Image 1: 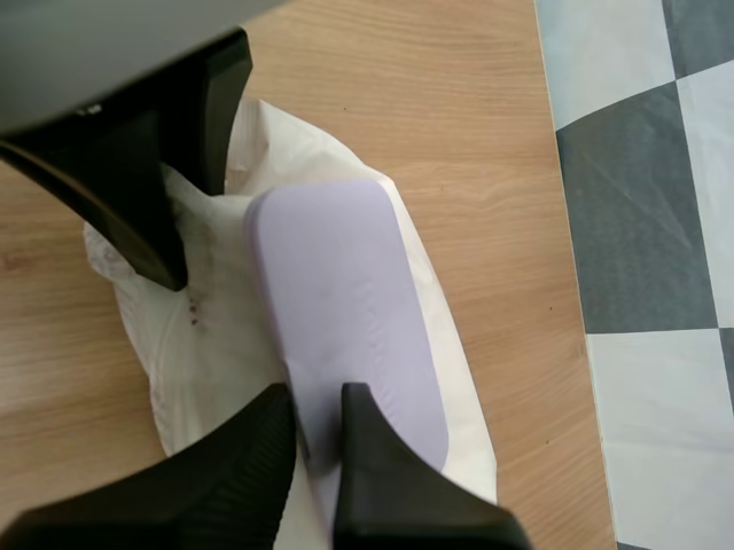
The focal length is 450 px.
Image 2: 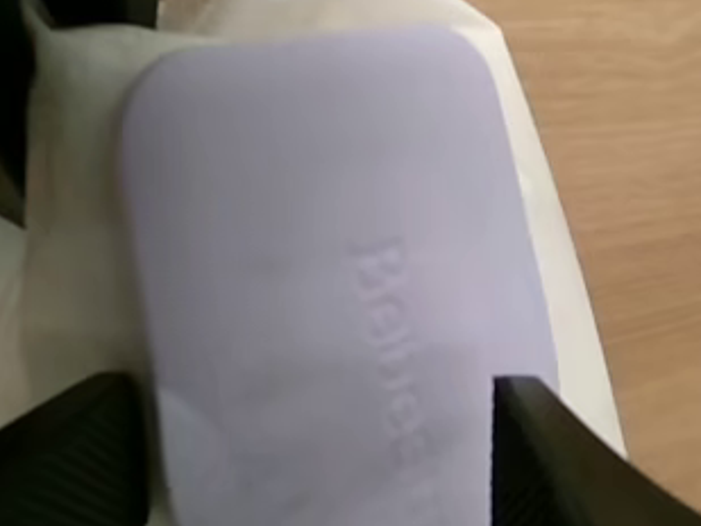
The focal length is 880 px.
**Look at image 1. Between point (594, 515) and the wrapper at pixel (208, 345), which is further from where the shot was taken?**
point (594, 515)

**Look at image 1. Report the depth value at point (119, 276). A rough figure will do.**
16 cm

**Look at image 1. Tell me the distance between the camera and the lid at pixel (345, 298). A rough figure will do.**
12 cm

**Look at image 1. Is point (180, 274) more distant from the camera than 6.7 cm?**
yep

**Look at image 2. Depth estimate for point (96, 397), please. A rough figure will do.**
12 cm

